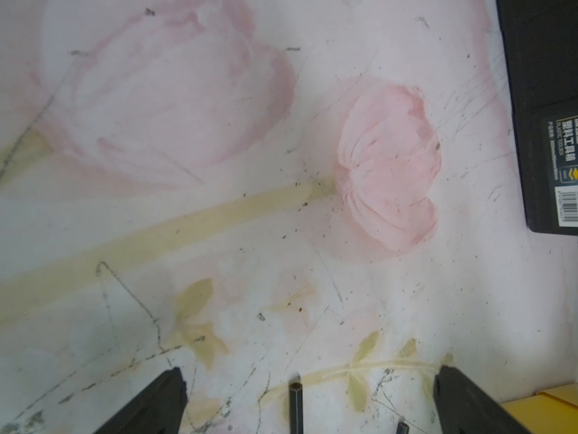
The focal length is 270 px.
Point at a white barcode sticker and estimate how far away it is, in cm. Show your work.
Location: (569, 200)
Edge pixels: (568, 186), (571, 227)
Span in the image = √((571 - 568)² + (227 - 186)²) = 41 px
True span ≈ 4.0 cm
Depth = focal length × true span / span in the image = 270 × 4.0 / 41 = 26.3 cm
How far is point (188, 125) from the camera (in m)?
0.114
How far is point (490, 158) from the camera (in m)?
0.260
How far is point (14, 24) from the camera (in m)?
0.086
